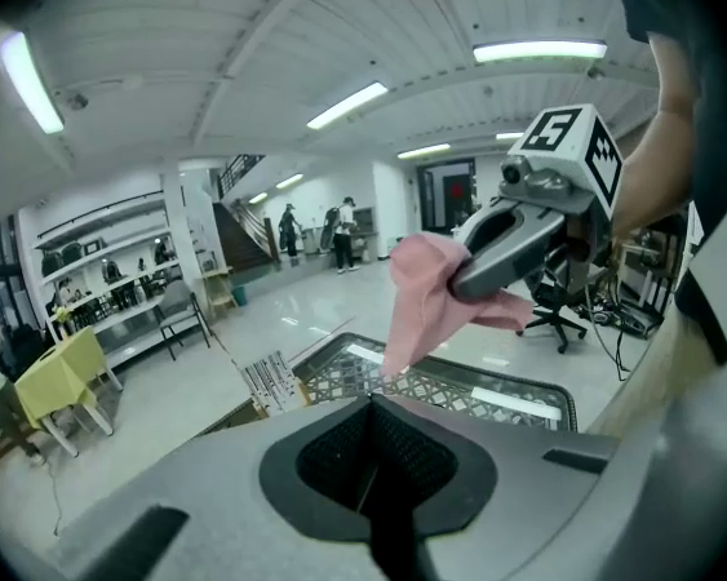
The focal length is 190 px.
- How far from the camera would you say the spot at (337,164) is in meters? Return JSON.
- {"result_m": 4.33}
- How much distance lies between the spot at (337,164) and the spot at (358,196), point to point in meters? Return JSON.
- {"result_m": 1.00}
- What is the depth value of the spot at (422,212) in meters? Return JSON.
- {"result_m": 5.95}
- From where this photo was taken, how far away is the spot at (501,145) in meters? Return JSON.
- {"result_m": 3.67}
